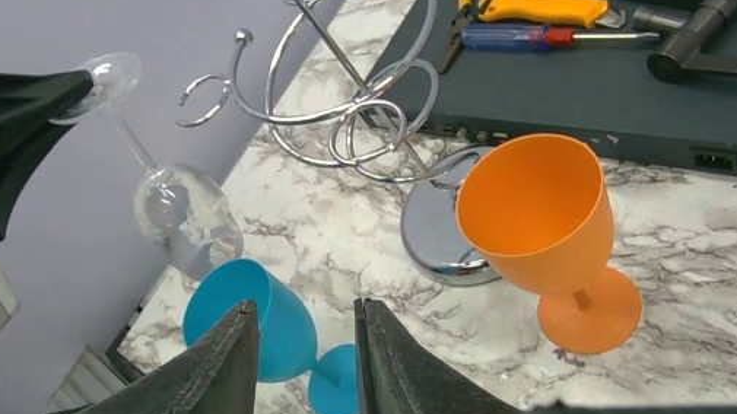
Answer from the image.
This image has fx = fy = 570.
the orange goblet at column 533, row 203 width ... 7.1 centimetres
